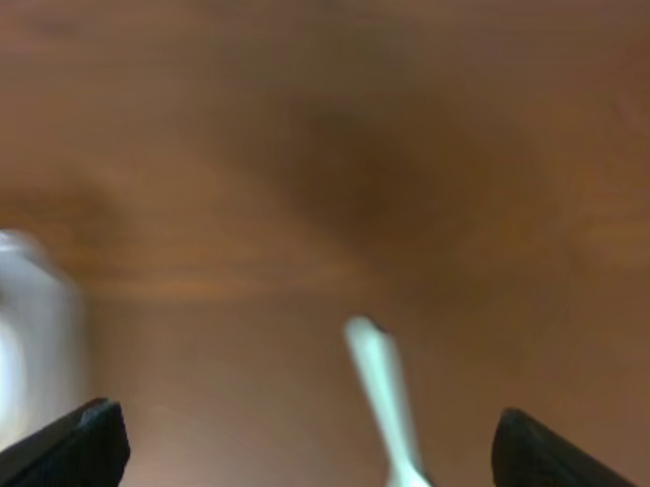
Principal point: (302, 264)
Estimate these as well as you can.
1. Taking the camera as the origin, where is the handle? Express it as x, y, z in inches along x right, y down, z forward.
(1.9, 2.2, 13.9)
